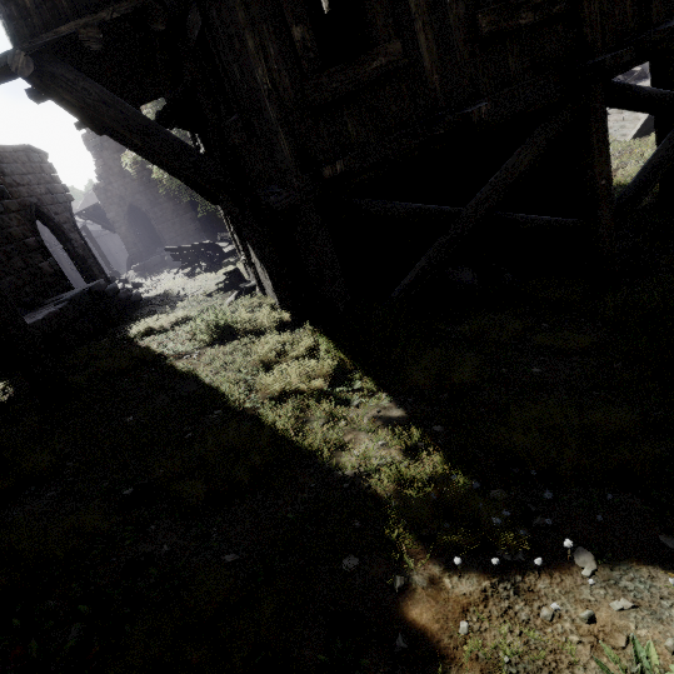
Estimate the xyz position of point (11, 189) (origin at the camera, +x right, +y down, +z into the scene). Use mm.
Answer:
(-12041, -5403, 14448)

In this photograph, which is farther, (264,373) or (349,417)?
(264,373)

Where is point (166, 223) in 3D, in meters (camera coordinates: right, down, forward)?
(-13.21, -8.67, 30.69)

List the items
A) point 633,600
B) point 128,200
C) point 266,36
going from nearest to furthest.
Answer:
1. point 633,600
2. point 266,36
3. point 128,200

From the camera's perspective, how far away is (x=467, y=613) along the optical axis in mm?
1978

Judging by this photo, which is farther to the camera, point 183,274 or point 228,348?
point 183,274

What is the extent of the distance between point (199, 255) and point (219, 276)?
2.57 metres

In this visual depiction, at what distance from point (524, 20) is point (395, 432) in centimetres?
551

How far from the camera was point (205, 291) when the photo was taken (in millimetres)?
12721

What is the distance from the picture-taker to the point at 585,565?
2135 millimetres

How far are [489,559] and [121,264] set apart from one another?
5657 cm

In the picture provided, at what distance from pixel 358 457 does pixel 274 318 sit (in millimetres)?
4502

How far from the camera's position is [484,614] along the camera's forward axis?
1.90m

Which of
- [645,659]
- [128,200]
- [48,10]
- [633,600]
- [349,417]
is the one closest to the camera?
[645,659]

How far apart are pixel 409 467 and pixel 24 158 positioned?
20.1m

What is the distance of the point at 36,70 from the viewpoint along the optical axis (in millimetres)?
5538

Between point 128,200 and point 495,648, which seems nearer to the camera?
point 495,648

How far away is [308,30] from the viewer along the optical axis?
462cm

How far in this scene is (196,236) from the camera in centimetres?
3147

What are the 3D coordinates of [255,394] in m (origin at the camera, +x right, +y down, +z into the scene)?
(-0.97, 0.70, 4.66)

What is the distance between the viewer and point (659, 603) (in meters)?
1.91

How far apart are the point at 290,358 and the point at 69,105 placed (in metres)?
6.41

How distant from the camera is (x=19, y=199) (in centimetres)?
1464
